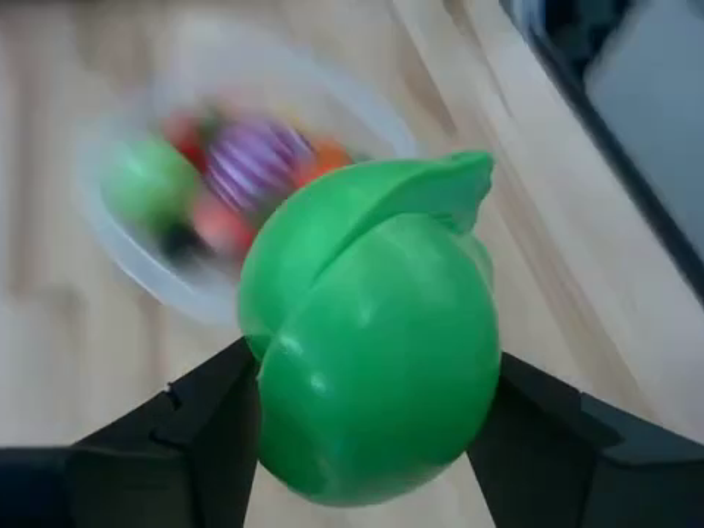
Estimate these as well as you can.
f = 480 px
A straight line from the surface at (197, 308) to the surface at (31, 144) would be 225 mm long.
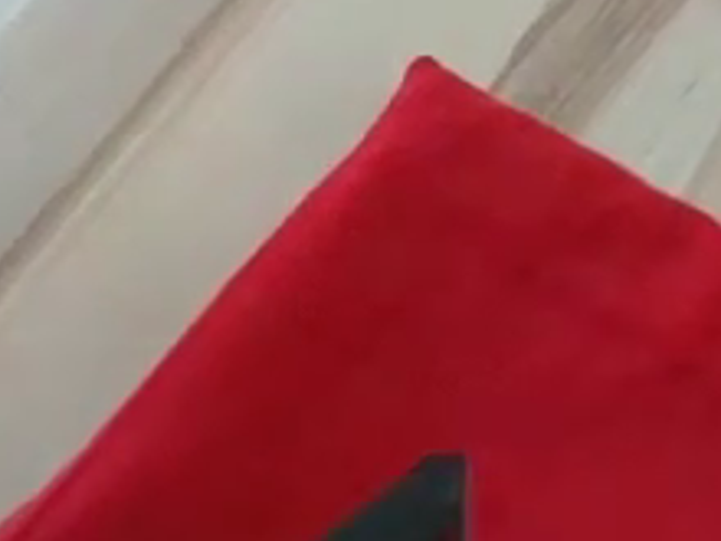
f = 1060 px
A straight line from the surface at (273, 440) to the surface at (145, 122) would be 78 mm long.
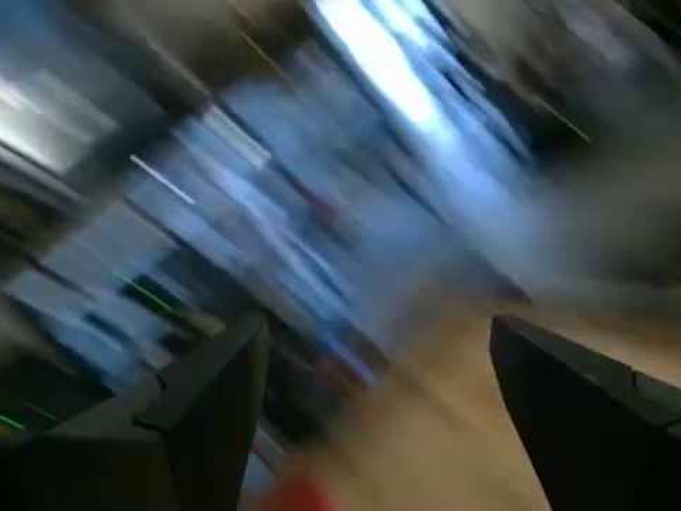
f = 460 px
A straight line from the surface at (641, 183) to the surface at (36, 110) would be 1966 mm long.
